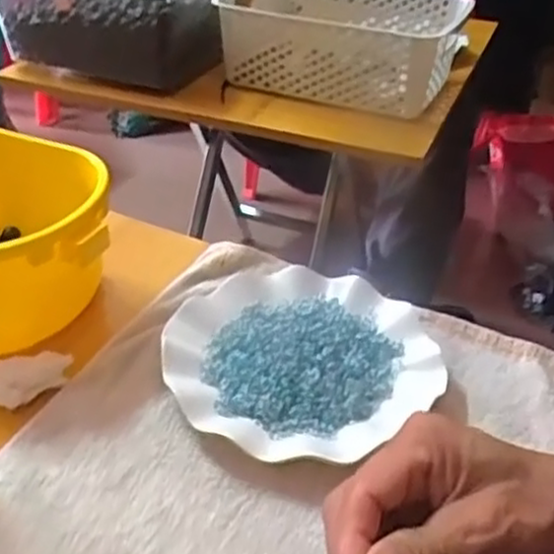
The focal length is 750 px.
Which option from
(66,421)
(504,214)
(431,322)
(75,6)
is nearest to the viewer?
(66,421)

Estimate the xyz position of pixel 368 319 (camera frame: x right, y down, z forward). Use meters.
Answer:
(0.066, 0.030, 0.556)

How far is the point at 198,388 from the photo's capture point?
496mm

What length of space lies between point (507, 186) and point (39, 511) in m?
1.328

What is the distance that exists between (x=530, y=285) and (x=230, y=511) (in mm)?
1056

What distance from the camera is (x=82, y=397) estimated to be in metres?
0.503

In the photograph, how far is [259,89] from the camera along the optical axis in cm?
96.3

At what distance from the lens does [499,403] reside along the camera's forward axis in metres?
0.513

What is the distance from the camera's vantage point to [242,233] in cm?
155.5

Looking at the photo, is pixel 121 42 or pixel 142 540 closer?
pixel 142 540

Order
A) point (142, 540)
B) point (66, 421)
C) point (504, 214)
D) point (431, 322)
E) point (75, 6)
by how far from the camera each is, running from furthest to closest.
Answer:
point (504, 214)
point (75, 6)
point (431, 322)
point (66, 421)
point (142, 540)

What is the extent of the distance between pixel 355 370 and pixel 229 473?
4.46 inches

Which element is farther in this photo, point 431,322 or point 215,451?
point 431,322

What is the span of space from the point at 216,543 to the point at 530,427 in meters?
0.215

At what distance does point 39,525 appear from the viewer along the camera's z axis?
1.395 feet

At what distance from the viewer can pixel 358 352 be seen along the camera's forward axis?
0.527 m

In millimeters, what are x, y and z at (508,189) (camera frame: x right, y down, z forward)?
(482, -184, 1562)

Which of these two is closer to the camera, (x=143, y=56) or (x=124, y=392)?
(x=124, y=392)

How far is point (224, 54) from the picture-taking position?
0.947 m

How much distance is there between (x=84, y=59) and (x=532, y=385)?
0.713m

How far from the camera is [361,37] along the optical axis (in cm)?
86.4

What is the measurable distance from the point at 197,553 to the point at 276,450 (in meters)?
0.073

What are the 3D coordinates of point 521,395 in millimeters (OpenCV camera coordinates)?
(165, 78, 519)
